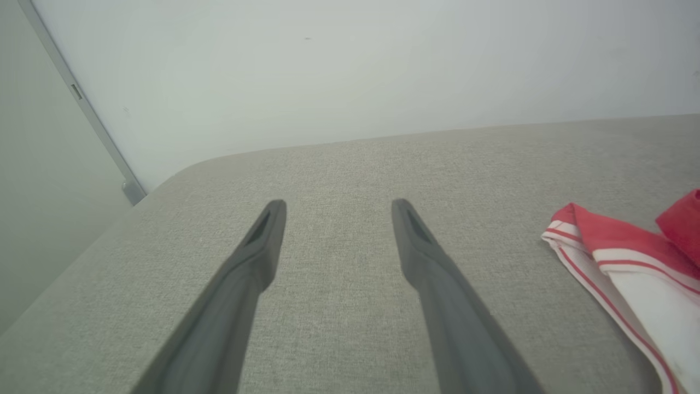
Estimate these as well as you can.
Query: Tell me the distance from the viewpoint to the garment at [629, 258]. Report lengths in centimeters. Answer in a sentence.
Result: It's 16.9 cm away.
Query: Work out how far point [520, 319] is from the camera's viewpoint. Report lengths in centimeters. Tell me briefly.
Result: Somewhere near 18.0 cm.
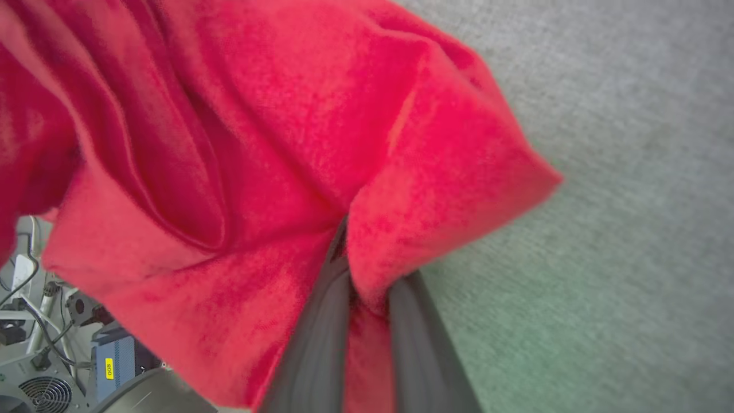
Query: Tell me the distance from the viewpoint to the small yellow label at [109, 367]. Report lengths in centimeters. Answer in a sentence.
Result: It's 38.1 cm away.
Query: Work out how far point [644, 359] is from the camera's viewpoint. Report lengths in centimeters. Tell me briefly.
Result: Somewhere near 7.5 cm.
